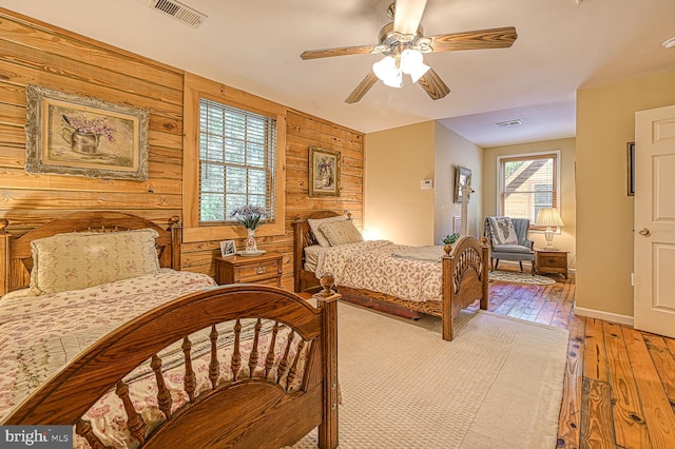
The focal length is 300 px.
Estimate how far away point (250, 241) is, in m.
3.328
